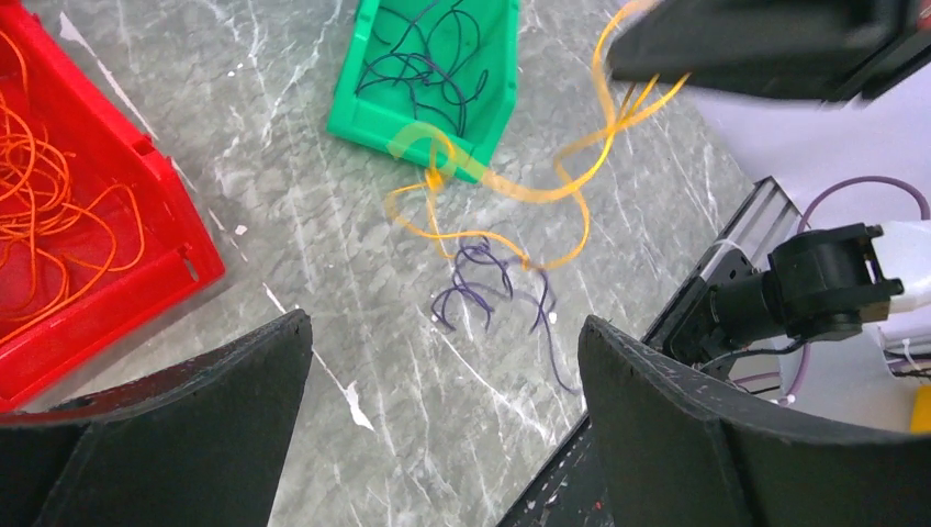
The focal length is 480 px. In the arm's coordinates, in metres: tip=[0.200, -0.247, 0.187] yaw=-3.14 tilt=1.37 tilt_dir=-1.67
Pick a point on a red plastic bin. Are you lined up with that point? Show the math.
Red plastic bin: pixel (63, 104)
Where the gripper would land if it went straight down: (321, 405)
Error right in the picture ≈ -0.154 m
Error up in the picture ≈ 0.116 m
Picture right, in the arm's axes = (cos(yaw), sin(yaw)) = (cos(-3.14), sin(-3.14)) = (-1.000, -0.002)
Picture up, in the arm's axes = (-sin(yaw), cos(yaw)) = (0.002, -1.000)
Move = error right × picture right + error up × picture up = -0.154 × (-1.000, -0.002) + 0.116 × (0.002, -1.000) = (0.154, -0.116) m
Target = tip + move = (0.200, -0.247) + (0.154, -0.116) = (0.354, -0.363) m
Distance to move = √(0.154² + (-0.116)²) = 0.193 m
Lined up (within 0.02 m)? 0.193 ≥ 0.02, so no
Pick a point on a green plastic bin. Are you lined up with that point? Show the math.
Green plastic bin: pixel (435, 49)
Where the gripper would land if it went straight down: (321, 405)
Error right in the picture ≈ 0.054 m
Error up in the picture ≈ 0.319 m
Picture right, in the arm's axes = (cos(yaw), sin(yaw)) = (cos(-3.14), sin(-3.14)) = (-1.000, -0.002)
Picture up, in the arm's axes = (-sin(yaw), cos(yaw)) = (0.002, -1.000)
Move = error right × picture right + error up × picture up = 0.054 × (-1.000, -0.002) + 0.319 × (0.002, -1.000) = (-0.053, -0.319) m
Target = tip + move = (0.200, -0.247) + (-0.053, -0.319) = (0.147, -0.566) m
Distance to move = √((-0.053)² + (-0.319)²) = 0.323 m
Lined up (within 0.02 m)? 0.323 ≥ 0.02, so no
